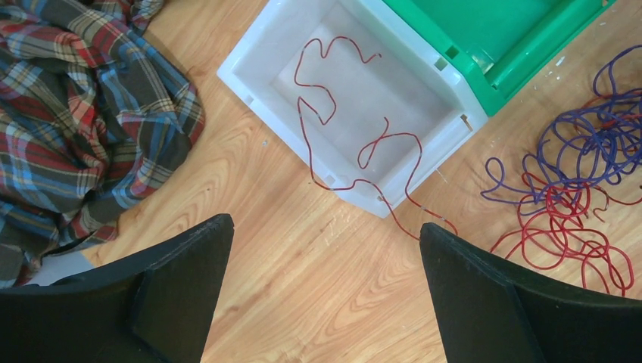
If I'm looking through this camera, how far away is the white bin seen at (356, 102)? 311 mm
